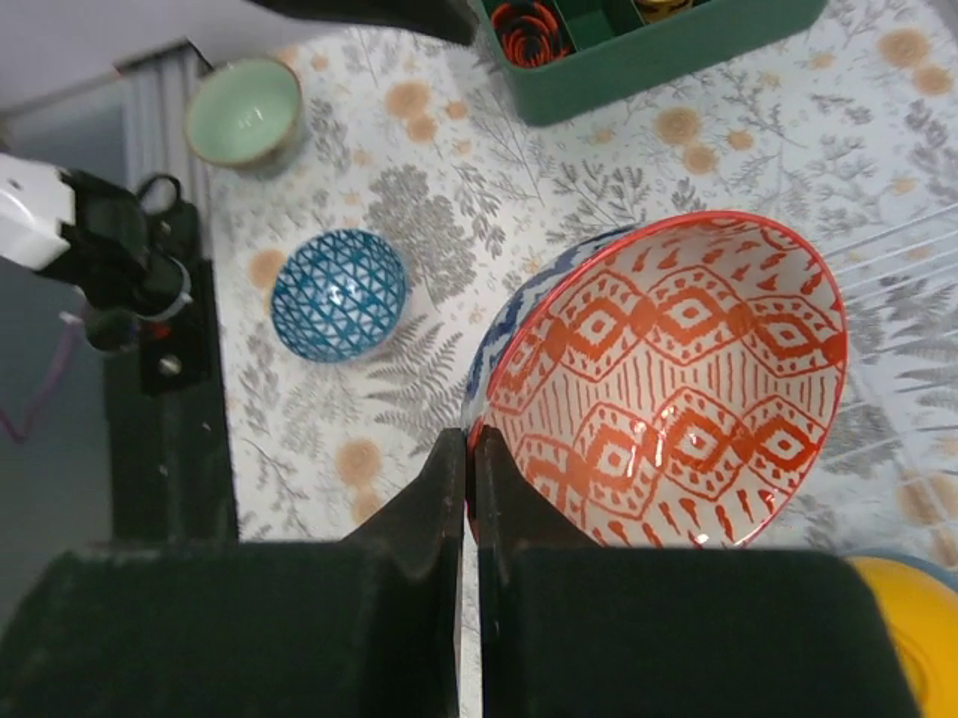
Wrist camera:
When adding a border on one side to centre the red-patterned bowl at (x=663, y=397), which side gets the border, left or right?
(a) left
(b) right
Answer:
b
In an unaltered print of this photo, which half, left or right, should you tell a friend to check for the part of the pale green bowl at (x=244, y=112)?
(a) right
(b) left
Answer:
b
